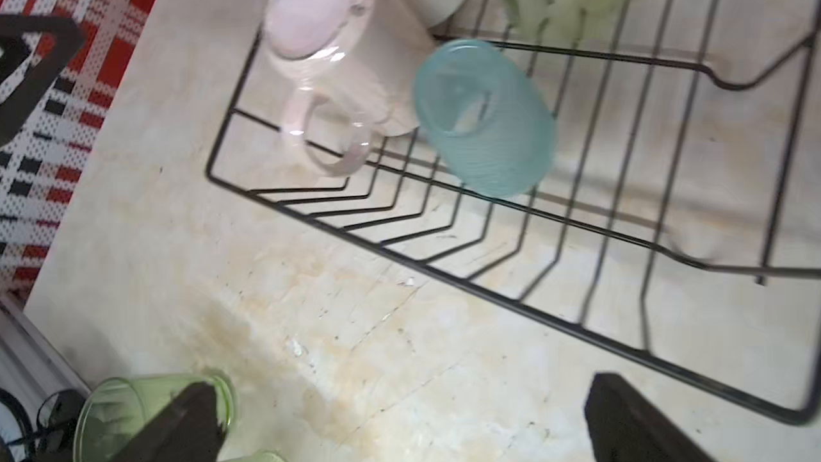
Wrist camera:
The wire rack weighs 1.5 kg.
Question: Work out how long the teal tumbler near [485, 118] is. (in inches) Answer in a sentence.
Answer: The length of the teal tumbler near [485, 118] is about 4.1 in.

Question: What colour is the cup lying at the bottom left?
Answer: It is light green.

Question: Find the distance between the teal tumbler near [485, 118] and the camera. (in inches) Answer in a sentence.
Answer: The photo places the teal tumbler near [485, 118] at a depth of 8.5 in.

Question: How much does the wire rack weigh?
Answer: 1.5 kg

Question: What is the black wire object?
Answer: It looks like a dish rack.

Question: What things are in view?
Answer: A black wire rack, a pale mug, a teal cup, green cups and a red, white and black patterned cloth are in view, with dark gripper parts at the edges.

